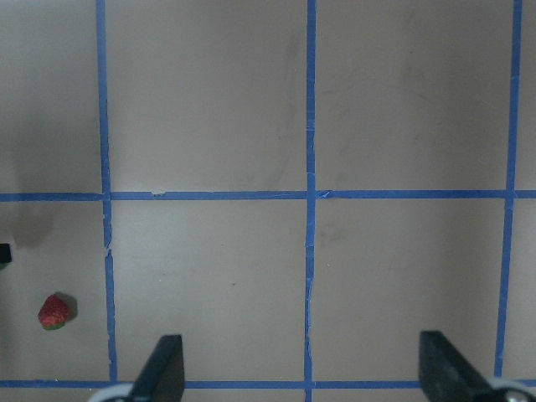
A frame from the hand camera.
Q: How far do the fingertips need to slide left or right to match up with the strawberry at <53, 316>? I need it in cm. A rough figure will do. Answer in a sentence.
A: Compared with the fingertips, the strawberry at <53, 316> sits off to the side by 27 cm left.
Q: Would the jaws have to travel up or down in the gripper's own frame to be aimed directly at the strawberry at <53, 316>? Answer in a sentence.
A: In gripper coordinates, pointing straight at the strawberry at <53, 316> requires the gripper to move down.
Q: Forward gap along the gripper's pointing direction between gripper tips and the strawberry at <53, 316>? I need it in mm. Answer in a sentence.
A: In the gripper's forward direction, the gap from the tips to the strawberry at <53, 316> measures 277 mm.
